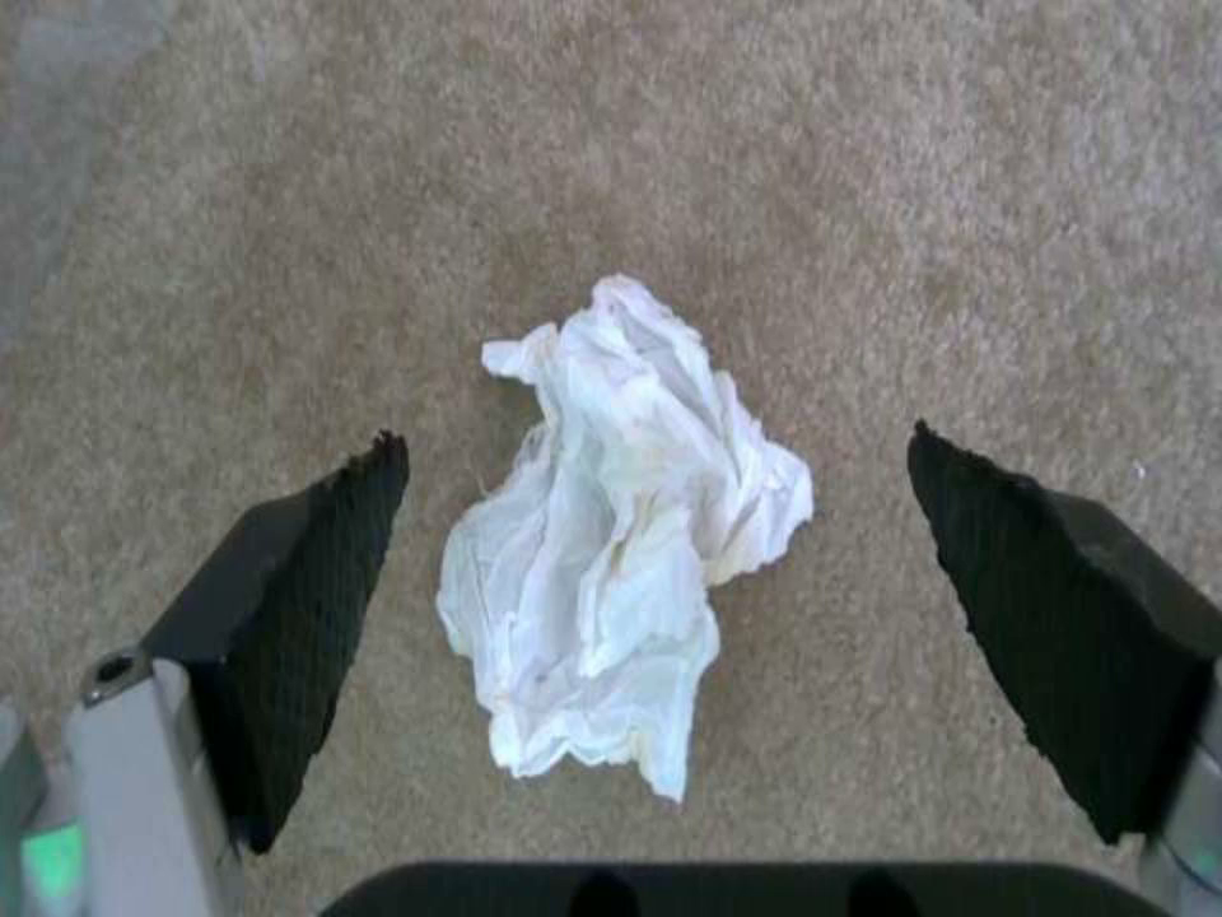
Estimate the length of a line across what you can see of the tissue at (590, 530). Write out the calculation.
Actual span ≈ 8.7 cm
Edge pixels: (469, 507), (767, 564)
Span in the image = √((767 - 469)² + (564 - 507)²) = 303 px
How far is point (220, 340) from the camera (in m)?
0.219
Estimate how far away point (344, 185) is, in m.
0.222
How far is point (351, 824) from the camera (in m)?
0.186
